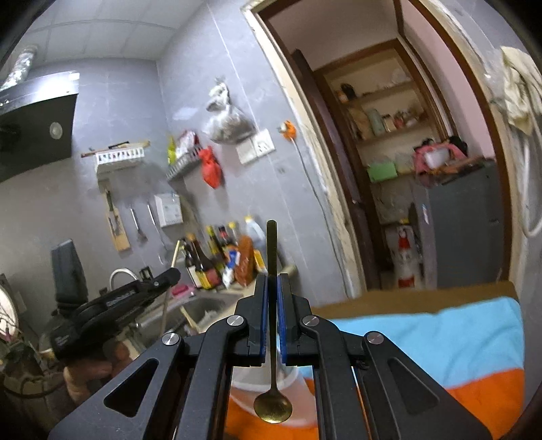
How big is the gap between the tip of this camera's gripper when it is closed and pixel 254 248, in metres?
0.68

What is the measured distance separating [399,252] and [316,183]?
114.5cm

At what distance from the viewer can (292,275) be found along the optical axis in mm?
861

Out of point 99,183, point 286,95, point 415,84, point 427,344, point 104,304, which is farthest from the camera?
point 415,84

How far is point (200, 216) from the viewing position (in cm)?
109.3

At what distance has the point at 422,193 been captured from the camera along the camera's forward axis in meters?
0.83

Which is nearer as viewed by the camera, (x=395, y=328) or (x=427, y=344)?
(x=427, y=344)

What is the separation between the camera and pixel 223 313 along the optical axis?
62.1 cm

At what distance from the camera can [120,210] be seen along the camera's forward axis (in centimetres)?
78.6

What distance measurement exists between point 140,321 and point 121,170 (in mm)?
711

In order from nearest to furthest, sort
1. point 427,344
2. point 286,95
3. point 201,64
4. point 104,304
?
point 104,304 < point 427,344 < point 286,95 < point 201,64

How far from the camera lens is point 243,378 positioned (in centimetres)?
19.5

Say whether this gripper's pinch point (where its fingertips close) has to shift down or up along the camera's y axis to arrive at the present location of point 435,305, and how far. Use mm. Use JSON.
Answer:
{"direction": "down", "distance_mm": 111}

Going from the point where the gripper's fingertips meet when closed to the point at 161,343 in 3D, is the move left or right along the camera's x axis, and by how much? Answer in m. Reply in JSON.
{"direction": "left", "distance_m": 0.040}

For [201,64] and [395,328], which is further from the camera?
[201,64]

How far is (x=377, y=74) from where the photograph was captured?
1354mm

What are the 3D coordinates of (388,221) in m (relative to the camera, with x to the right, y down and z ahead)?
(1.088, -0.045, 1.678)

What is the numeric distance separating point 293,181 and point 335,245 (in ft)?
0.91

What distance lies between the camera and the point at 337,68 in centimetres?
143.9

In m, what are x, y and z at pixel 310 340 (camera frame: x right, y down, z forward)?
(0.016, 0.044, 0.071)

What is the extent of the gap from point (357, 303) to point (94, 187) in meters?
1.08

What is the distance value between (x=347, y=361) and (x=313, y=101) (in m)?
0.86

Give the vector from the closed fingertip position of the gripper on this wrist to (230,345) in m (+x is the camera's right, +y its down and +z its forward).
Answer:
(-0.016, 0.009, -0.061)

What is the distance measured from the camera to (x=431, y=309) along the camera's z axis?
0.890 feet

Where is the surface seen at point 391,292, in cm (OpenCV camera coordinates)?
(27.7, 14.9, 39.4)

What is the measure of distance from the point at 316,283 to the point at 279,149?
0.54 m
